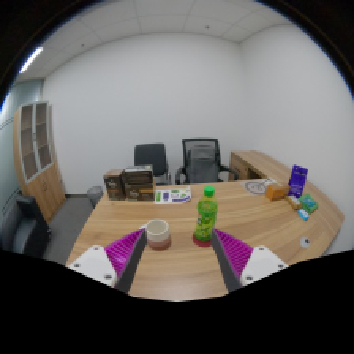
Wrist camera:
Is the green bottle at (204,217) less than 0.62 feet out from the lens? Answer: no
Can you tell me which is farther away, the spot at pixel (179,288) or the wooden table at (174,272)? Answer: The wooden table at (174,272), by depth.
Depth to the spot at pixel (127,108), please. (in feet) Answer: I'd estimate 5.1 feet.
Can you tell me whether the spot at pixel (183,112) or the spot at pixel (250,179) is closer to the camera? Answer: It looks like the spot at pixel (250,179) is nearer.
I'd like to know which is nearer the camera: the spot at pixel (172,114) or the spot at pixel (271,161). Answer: That would be the spot at pixel (271,161).
